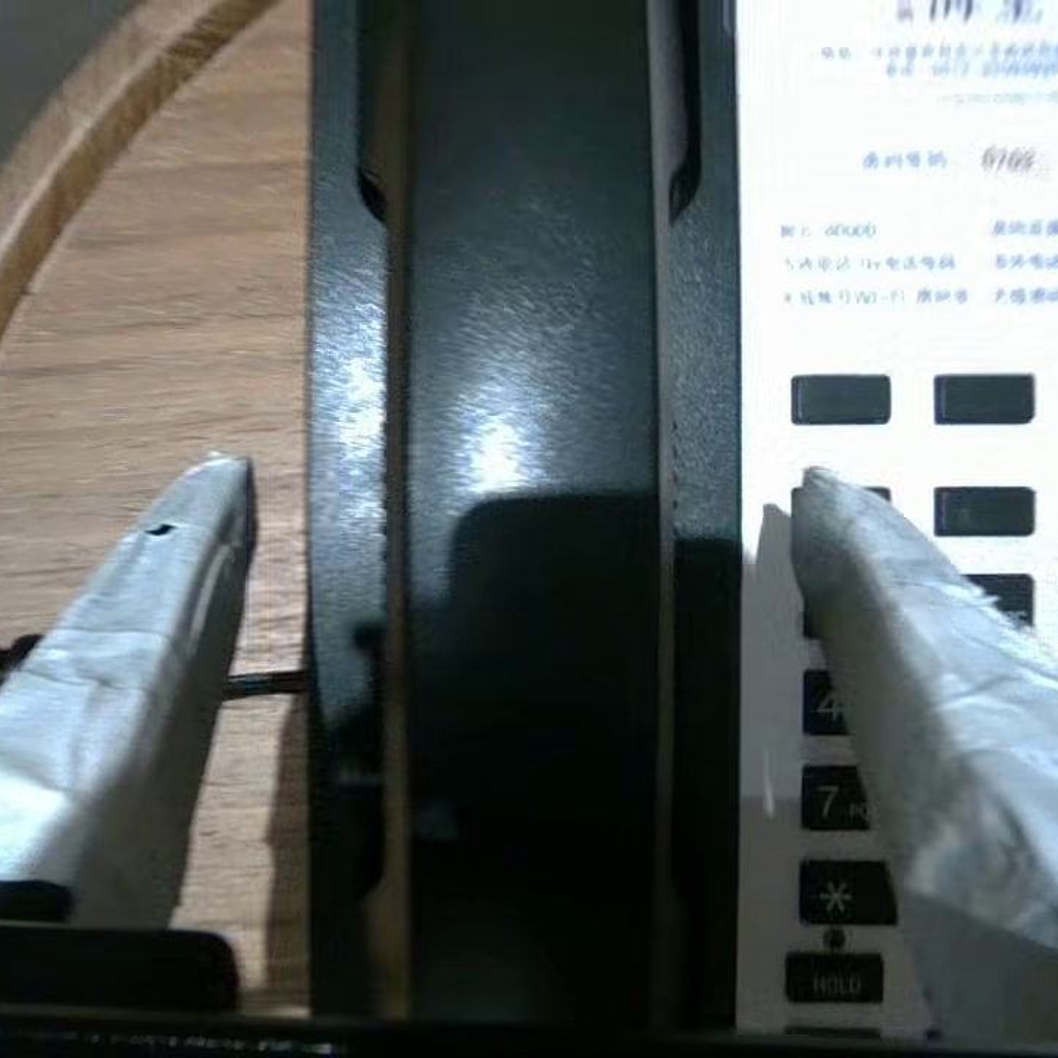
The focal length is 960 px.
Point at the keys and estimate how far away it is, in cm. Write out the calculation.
Location: (986, 507)
Endpoints: (935, 512), (1033, 512)
Size in the image = 1033 - 935 = 98 px
Actual size ~ 1.5 cm
Depth = focal length * actual size / size in the image = 960 * 1.5 / 98 = 14.7 cm
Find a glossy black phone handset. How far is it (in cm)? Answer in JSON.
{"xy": [523, 294], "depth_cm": 11.2}
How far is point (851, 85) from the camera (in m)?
0.147
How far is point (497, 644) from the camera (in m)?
0.106
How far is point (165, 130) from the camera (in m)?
0.209
